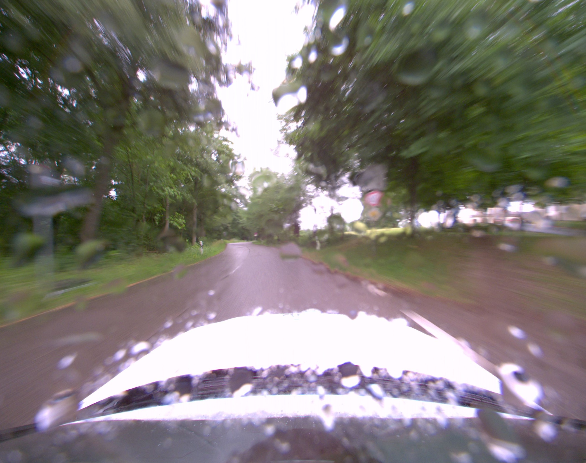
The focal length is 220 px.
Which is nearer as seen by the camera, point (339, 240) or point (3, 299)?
point (3, 299)

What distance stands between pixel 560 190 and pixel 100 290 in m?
35.4

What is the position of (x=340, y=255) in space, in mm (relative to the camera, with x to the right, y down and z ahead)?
(2065, 1202, 10487)

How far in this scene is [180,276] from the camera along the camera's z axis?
7.58 metres

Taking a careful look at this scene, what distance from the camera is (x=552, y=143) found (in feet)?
14.4

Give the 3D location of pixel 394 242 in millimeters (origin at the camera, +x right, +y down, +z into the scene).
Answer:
(3983, 499, 8951)

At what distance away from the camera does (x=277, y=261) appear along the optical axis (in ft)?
36.4

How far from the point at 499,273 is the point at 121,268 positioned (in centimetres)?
1200

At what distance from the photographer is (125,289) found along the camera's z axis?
6548mm

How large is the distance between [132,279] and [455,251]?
1016cm

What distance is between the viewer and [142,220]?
15.4 m

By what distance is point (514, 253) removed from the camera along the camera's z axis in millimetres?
5919

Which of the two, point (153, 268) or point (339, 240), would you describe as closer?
point (153, 268)

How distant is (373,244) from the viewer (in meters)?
9.62

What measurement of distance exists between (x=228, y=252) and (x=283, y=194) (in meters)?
6.78

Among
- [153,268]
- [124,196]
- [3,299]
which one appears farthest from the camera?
[124,196]

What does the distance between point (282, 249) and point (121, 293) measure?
48.9 feet

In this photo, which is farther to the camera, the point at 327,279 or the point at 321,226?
the point at 321,226

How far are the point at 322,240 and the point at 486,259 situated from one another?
13.7 m

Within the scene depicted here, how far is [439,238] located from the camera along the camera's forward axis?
28.0 feet

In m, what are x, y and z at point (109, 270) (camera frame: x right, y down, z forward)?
(-5.87, 1.23, 6.85)

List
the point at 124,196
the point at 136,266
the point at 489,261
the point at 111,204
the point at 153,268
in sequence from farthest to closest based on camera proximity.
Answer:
the point at 111,204 → the point at 124,196 → the point at 136,266 → the point at 153,268 → the point at 489,261

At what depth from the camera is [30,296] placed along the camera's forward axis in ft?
14.6
